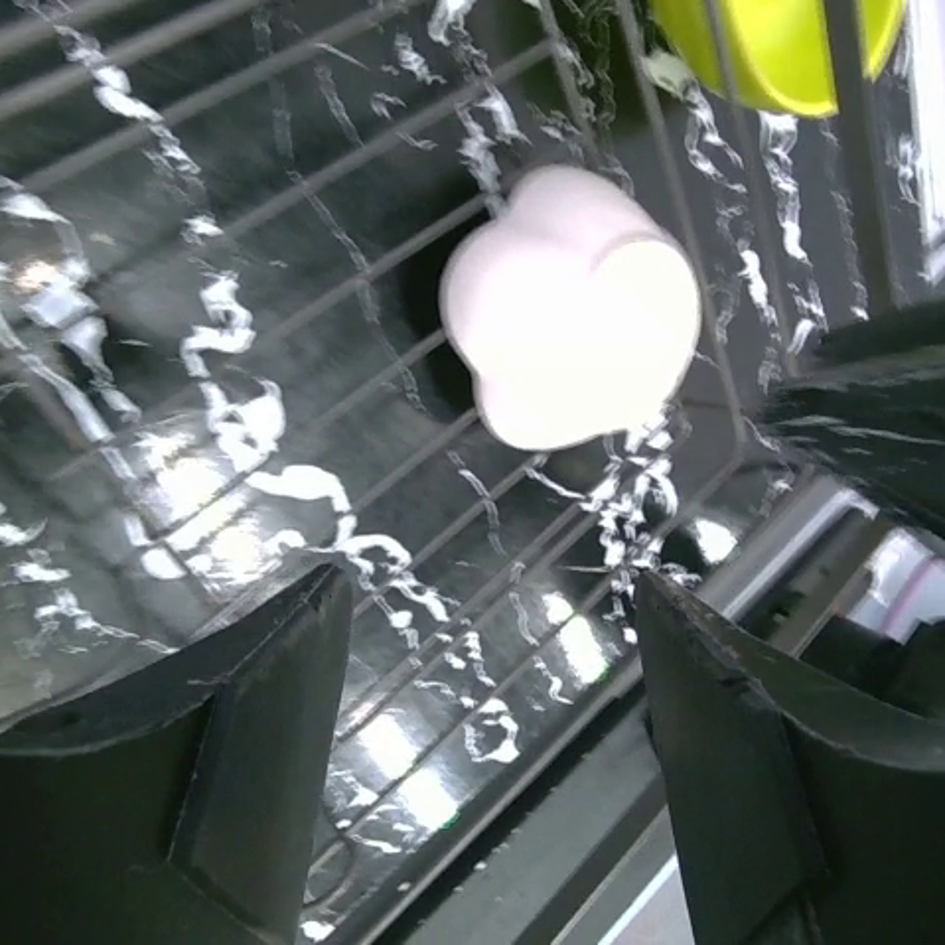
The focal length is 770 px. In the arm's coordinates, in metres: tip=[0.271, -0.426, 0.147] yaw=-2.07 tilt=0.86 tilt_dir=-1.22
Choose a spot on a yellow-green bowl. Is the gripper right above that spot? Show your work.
Yellow-green bowl: at (776, 38)
Where the gripper would land: (258, 453)
Gap right in the picture ≈ 0.202 m
Gap up in the picture ≈ 0.149 m
Picture right, in the arm's axes = (cos(yaw), sin(yaw)) = (cos(-2.07), sin(-2.07)) = (-0.479, -0.878)
Picture up, in the arm's axes = (-sin(yaw), cos(yaw)) = (0.878, -0.479)
Move = gap right × picture right + gap up × picture up = 0.202 × (-0.479, -0.878) + 0.149 × (0.878, -0.479) = (0.034, -0.249) m
New position = tip + move = (0.271, -0.426) + (0.034, -0.249) = (0.305, -0.675) m
Length of the move = √(0.034² + (-0.249)²) = 0.251 m
Lined up (within 0.02 m)? 0.251 ≥ 0.02, so no
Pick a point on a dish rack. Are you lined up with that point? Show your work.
Dish rack: at (75, 186)
Where the gripper would land: (258, 453)
Gap right in the picture ≈ -0.044 m
Gap up in the picture ≈ 0.079 m
Picture right, in the arm's axes = (cos(yaw), sin(yaw)) = (cos(-2.07), sin(-2.07)) = (-0.479, -0.878)
Picture up, in the arm's axes = (-sin(yaw), cos(yaw)) = (0.878, -0.479)
Move = gap right × picture right + gap up × picture up = -0.044 × (-0.479, -0.878) + 0.079 × (0.878, -0.479) = (0.090, 0.001) m
New position = tip + move = (0.271, -0.426) + (0.090, 0.001) = (0.361, -0.425) m
Length of the move = √(0.090² + 0.001²) = 0.090 m
Lined up (within 0.02 m)? 0.090 ≥ 0.02, so no
